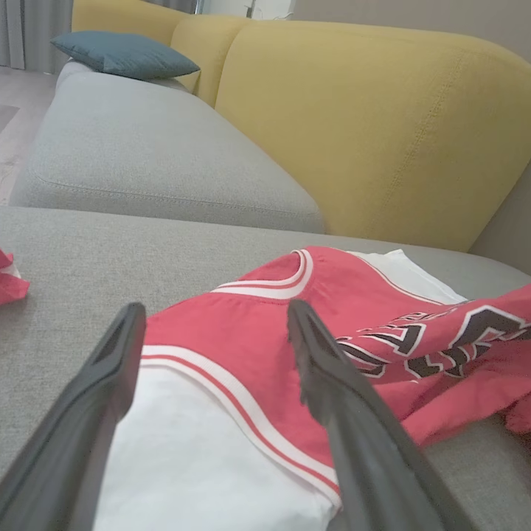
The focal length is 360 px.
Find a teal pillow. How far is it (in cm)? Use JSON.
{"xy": [123, 54], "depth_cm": 142.4}
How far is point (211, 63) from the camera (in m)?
1.555
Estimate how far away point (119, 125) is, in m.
0.735
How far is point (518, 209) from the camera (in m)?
0.709
